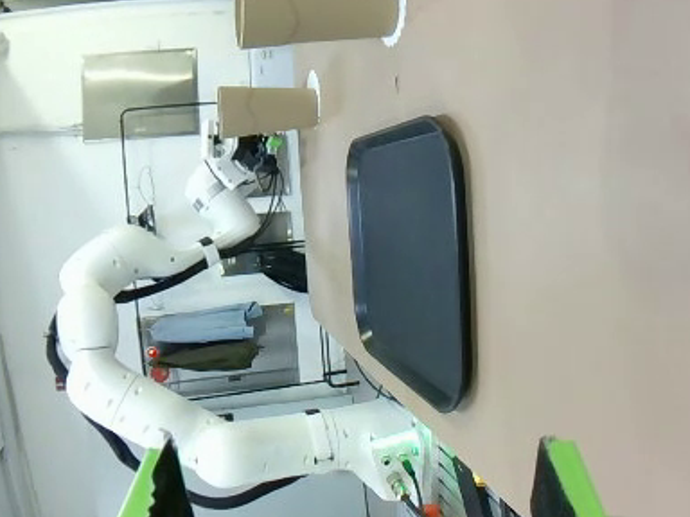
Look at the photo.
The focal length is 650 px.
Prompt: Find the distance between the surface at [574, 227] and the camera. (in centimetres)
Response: About 37.5 cm

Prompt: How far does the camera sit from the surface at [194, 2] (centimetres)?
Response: About 430.6 cm

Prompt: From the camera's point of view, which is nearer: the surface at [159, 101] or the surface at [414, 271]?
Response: The surface at [414, 271]

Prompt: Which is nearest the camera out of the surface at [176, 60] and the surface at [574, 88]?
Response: The surface at [574, 88]

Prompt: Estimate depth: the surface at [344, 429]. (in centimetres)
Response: About 106.5 cm

